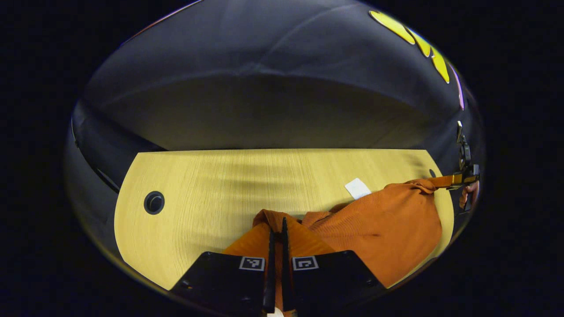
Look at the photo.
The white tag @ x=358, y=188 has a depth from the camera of 23.6 cm.
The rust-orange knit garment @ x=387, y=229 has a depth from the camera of 15.5 cm.
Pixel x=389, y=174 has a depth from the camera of 27.2 cm.
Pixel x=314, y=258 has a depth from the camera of 6.2 cm.
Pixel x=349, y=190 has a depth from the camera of 23.0 cm.
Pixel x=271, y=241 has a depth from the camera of 9.4 cm.
